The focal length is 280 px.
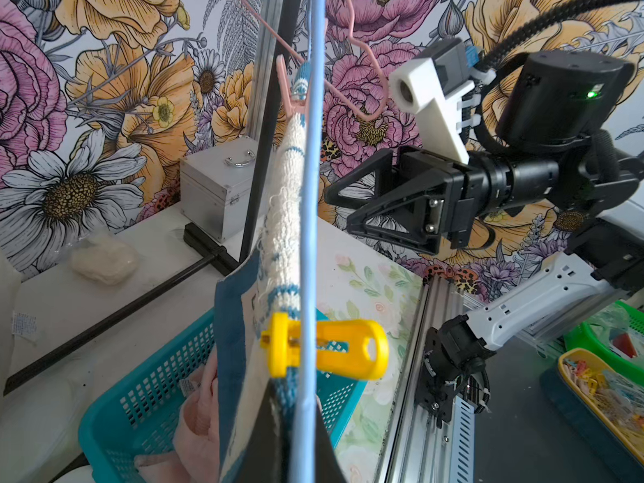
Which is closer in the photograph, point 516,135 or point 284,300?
point 284,300

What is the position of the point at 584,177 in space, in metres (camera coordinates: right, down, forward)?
(0.231, -0.054, 0.273)

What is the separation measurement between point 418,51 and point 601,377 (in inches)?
31.22

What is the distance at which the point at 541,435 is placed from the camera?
2.046 feet

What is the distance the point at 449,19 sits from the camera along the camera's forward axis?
613 mm

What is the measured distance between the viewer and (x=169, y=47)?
0.54 m

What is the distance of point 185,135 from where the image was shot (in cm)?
68.7

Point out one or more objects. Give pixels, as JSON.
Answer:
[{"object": "yellow clothespin", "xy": [326, 349]}, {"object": "hanger wire", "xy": [309, 253]}]

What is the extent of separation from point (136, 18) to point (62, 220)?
39.2 cm

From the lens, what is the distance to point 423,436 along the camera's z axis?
0.54 metres

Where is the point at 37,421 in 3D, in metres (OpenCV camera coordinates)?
(-0.405, 0.241, 0.355)

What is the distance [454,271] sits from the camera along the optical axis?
0.88 metres

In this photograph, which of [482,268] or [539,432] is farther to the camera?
[482,268]

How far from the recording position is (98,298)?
50.0cm

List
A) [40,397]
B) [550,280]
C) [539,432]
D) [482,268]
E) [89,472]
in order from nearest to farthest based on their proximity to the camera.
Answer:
[89,472] → [40,397] → [550,280] → [539,432] → [482,268]

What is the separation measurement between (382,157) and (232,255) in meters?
0.52

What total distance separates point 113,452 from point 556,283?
0.67 metres

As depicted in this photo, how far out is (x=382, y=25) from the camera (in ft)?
2.18
